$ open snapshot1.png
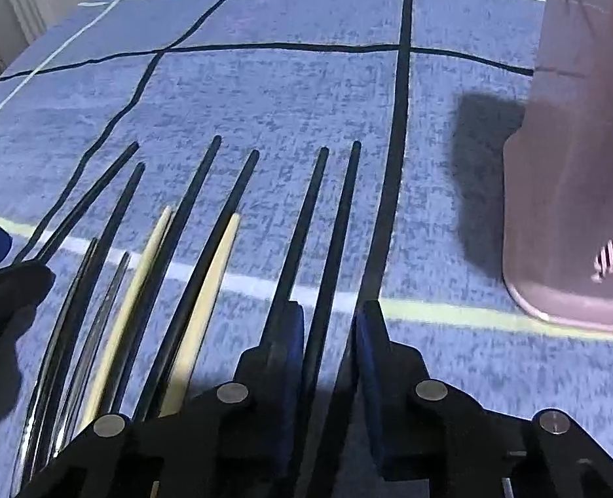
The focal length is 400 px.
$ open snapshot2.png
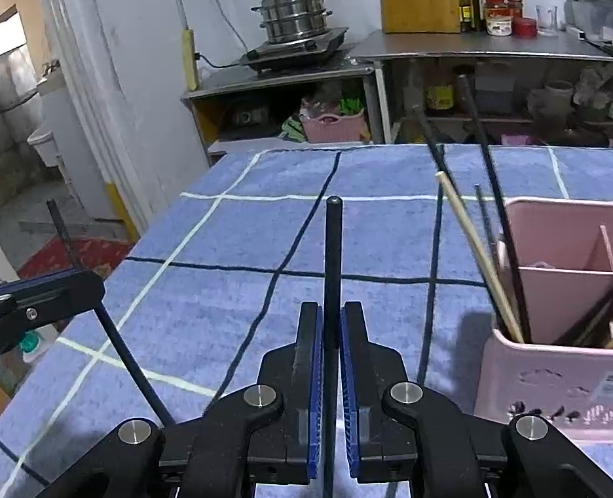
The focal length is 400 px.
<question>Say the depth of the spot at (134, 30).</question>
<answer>approx. 1132 millimetres</answer>
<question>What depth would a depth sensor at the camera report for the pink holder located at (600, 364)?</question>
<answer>approx. 166 millimetres</answer>
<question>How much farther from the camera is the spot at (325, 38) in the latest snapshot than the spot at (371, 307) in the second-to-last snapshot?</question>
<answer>1132 millimetres</answer>
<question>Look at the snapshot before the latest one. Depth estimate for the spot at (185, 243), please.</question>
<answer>approx. 155 millimetres</answer>
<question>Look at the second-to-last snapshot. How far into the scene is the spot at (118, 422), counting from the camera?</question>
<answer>approx. 70 millimetres</answer>
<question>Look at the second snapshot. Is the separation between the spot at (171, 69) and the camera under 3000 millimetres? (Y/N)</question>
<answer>Y</answer>
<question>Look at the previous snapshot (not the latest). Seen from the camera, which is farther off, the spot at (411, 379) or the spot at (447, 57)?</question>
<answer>the spot at (447, 57)</answer>
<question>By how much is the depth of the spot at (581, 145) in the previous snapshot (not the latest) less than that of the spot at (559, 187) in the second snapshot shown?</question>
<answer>368 millimetres</answer>
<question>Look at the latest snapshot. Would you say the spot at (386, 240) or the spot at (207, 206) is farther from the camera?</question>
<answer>the spot at (207, 206)</answer>
